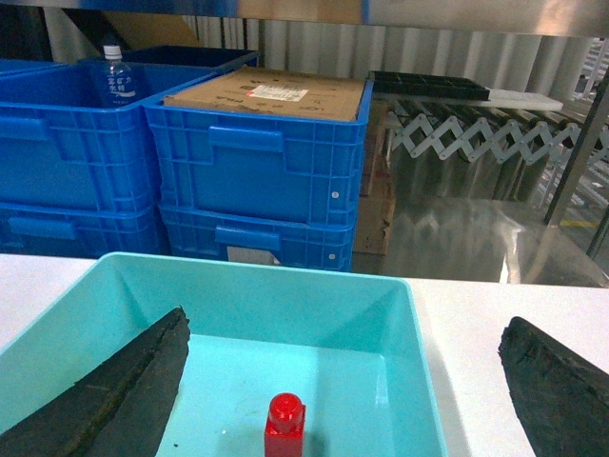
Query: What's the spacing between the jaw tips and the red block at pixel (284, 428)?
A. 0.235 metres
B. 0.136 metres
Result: A.
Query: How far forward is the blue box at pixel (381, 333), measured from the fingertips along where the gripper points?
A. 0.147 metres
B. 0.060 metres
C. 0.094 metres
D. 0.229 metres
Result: D.
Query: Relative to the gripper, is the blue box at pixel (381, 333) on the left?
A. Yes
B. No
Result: B.
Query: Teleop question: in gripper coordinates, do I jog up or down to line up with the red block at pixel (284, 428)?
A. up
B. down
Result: B.
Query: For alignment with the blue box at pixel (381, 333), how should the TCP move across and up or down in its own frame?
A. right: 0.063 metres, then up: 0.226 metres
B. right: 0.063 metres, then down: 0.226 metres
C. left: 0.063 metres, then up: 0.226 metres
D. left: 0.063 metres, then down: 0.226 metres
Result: B.
